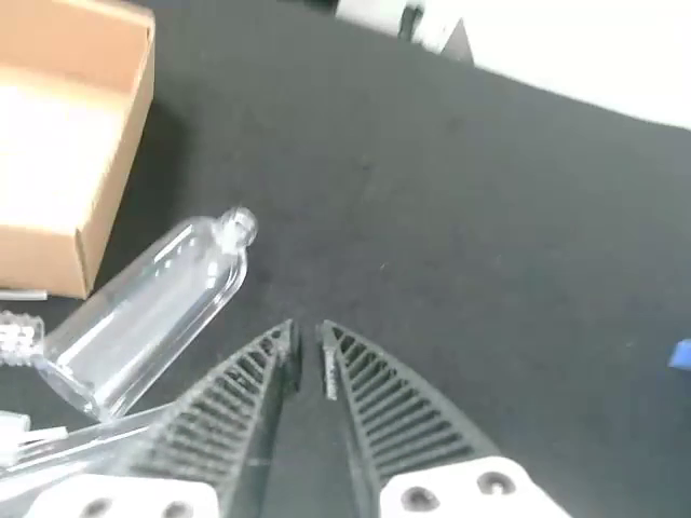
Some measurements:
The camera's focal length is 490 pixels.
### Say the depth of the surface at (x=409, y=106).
37.7 centimetres

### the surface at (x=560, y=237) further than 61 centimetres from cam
no

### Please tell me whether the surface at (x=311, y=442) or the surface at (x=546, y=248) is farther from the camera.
the surface at (x=546, y=248)

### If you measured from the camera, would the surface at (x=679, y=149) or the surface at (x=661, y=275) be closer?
the surface at (x=661, y=275)

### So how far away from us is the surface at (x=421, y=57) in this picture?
41.7 centimetres

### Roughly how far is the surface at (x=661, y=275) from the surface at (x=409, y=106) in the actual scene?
21.8 centimetres

